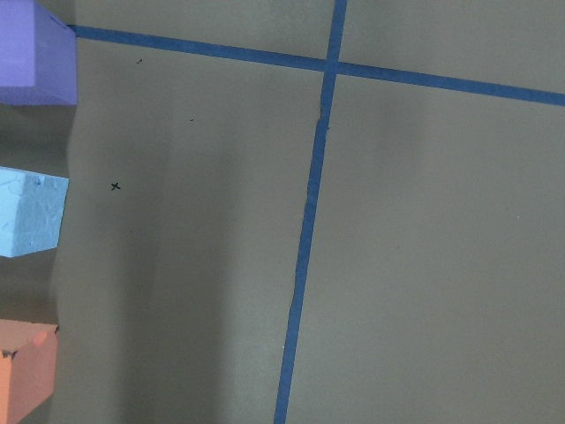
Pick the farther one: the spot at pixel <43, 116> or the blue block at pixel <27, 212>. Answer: spot at pixel <43, 116>
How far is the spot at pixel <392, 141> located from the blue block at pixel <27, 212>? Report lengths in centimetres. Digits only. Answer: 28.8
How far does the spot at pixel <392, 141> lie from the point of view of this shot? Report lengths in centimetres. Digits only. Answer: 34.6
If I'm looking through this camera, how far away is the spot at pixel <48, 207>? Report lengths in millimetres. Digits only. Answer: 322
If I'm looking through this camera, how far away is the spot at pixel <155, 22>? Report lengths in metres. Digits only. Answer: 0.340
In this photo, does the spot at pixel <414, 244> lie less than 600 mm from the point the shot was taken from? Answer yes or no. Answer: Yes
